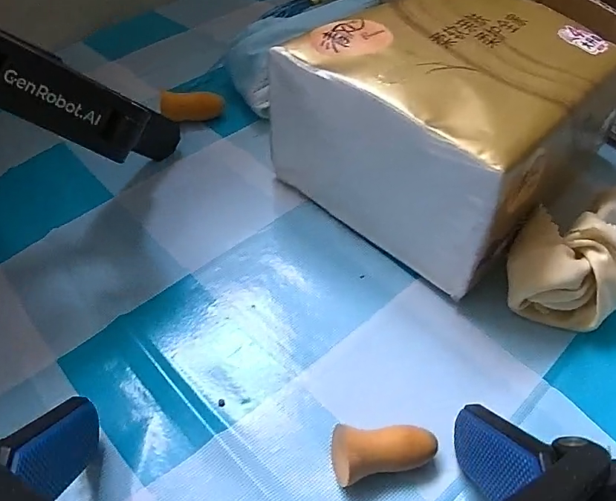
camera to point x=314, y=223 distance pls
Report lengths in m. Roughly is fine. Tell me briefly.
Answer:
Roughly 0.21 metres from the viewpoint.
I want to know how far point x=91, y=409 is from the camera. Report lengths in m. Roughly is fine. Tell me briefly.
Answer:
Estimated at 0.13 metres.
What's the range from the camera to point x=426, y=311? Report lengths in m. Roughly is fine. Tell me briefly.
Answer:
About 0.18 metres from the camera.
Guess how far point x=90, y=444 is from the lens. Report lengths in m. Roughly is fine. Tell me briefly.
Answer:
0.12 metres or so.
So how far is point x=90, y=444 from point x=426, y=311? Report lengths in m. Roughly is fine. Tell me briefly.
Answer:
Best guess: 0.11 metres.
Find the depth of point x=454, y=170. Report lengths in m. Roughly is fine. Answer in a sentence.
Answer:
It's 0.15 metres away.
